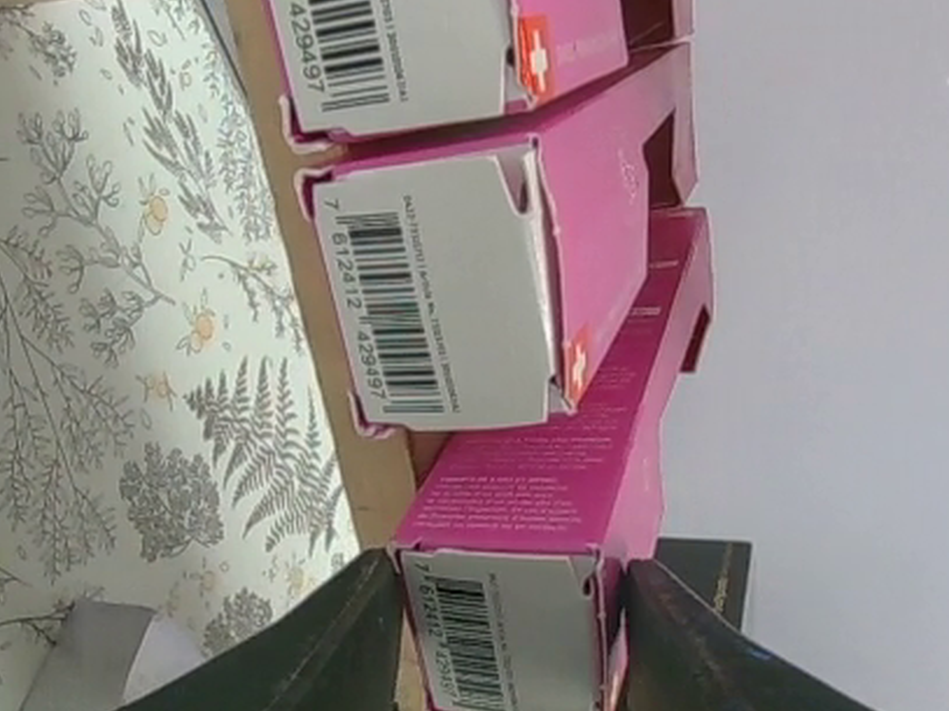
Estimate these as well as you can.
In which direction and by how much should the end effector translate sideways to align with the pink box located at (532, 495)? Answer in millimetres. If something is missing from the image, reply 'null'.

Should be 4 mm right.

